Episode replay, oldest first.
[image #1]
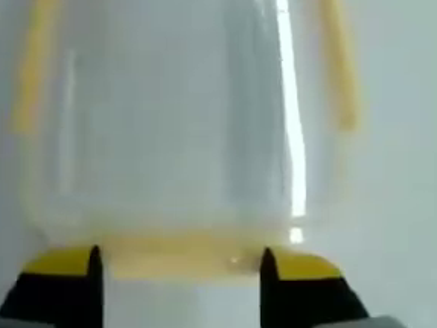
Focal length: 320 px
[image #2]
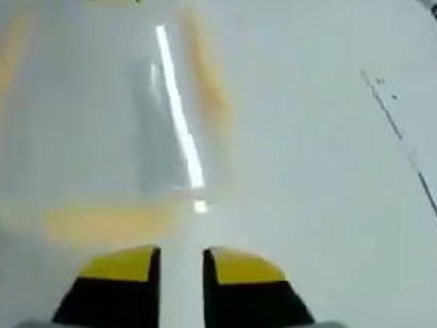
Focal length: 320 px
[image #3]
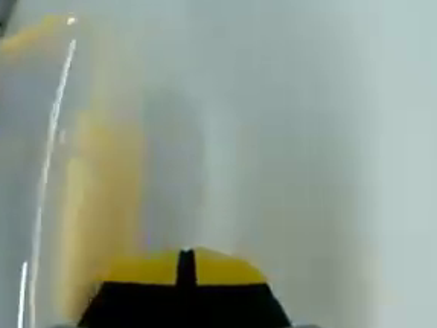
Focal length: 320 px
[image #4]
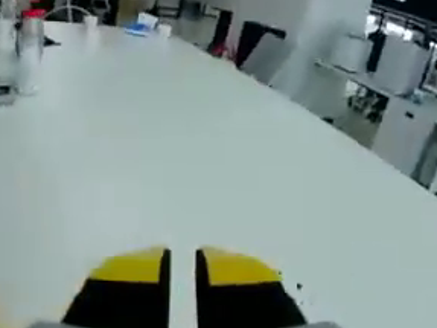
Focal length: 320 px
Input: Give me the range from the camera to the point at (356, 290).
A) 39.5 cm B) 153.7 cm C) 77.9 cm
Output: A) 39.5 cm
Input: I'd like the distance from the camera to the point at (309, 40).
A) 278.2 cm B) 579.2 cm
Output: A) 278.2 cm
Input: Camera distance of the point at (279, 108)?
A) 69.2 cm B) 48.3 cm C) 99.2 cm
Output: C) 99.2 cm
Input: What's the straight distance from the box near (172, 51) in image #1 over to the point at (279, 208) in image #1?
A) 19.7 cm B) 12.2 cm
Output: B) 12.2 cm
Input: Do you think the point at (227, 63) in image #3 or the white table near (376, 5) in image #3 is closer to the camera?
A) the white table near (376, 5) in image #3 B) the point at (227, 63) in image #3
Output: A) the white table near (376, 5) in image #3
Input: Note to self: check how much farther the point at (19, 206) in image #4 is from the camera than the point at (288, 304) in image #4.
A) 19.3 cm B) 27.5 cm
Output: B) 27.5 cm
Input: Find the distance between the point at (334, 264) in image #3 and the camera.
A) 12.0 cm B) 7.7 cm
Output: A) 12.0 cm
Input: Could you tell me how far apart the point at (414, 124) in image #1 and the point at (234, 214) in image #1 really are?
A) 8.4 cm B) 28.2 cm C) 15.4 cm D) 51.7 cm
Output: C) 15.4 cm
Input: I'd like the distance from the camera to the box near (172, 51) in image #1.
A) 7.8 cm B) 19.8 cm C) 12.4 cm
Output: B) 19.8 cm
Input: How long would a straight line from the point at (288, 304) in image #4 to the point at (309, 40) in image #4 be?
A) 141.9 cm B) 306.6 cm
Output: B) 306.6 cm
